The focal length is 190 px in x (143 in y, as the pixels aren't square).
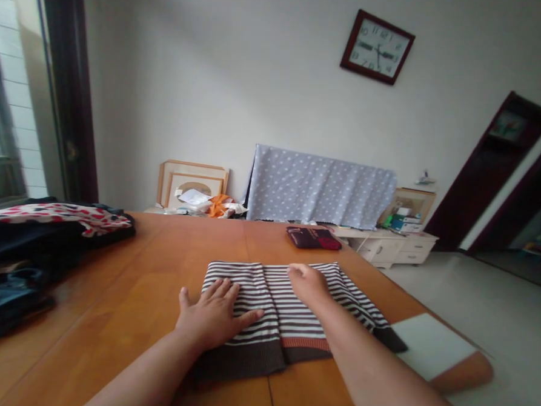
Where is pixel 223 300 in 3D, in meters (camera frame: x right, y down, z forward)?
(-0.086, 0.241, 0.363)

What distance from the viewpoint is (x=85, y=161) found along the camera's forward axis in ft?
4.13

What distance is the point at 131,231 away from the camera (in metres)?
0.66

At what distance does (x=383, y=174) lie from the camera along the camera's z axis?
1639 mm

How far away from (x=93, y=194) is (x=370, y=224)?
88.54 inches

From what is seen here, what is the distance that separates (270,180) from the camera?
56.47 inches

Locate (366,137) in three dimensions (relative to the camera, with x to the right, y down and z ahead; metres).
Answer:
(0.829, -0.747, 1.623)

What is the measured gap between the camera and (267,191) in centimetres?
149.6

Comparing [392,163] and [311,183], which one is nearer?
[311,183]

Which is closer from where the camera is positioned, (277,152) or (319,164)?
(277,152)

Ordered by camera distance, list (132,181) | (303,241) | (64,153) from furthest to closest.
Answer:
(132,181), (64,153), (303,241)

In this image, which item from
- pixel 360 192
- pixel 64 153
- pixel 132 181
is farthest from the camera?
pixel 360 192

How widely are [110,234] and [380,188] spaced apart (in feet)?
6.26

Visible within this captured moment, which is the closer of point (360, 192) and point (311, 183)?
point (311, 183)

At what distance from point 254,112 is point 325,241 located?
1241mm

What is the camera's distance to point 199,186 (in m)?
1.58

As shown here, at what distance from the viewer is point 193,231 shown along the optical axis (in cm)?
75.5

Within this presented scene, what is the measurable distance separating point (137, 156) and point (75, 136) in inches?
14.96

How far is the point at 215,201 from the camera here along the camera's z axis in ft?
4.82

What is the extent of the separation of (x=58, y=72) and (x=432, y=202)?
3.35 meters

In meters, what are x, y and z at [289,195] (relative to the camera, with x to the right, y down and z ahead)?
(0.158, -0.083, 1.530)

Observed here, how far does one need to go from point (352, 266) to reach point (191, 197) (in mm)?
1323

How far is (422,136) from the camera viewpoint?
180.0cm
